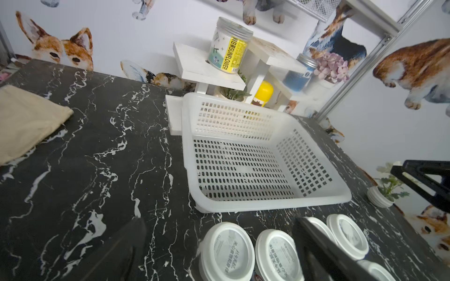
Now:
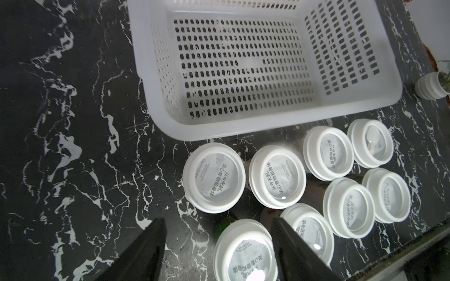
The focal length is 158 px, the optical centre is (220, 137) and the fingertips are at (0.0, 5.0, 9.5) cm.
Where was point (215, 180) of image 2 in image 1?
[228, 257]
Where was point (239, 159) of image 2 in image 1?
[248, 236]
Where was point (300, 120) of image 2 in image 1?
[288, 206]
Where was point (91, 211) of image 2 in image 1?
out of view
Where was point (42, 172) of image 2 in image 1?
[62, 248]
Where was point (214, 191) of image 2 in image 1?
[228, 268]
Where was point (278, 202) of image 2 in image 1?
out of view
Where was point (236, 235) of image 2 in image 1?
out of view
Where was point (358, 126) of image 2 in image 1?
[332, 219]
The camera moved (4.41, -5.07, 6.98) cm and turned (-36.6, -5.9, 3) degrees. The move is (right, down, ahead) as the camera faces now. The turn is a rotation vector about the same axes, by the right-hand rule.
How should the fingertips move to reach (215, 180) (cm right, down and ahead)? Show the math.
Same point in image 1: (228, 257)
Lens distortion: small, but non-square pixels can throw off triangulation
Depth by eye ~ 17.8 cm
Right of the camera ~ -0.6 cm
Down from the camera ~ 4.6 cm
Offset = (right, down, depth) - fingertips = (-0.6, 4.6, 17.8) - (0.0, 5.0, 9.5) = (-0.6, -0.4, 8.3) cm
Between the fingers? no
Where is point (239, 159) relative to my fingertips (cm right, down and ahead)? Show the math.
Same point in image 1: (248, 236)
Lens distortion: small, but non-square pixels can throw off triangulation
Depth by eye ~ 17.9 cm
Right of the camera ~ 2.2 cm
Down from the camera ~ 2.3 cm
Offset = (right, down, depth) - fingertips = (2.2, 2.3, 17.9) - (0.0, 5.0, 9.5) = (2.2, -2.7, 8.4) cm
Between the fingers? no
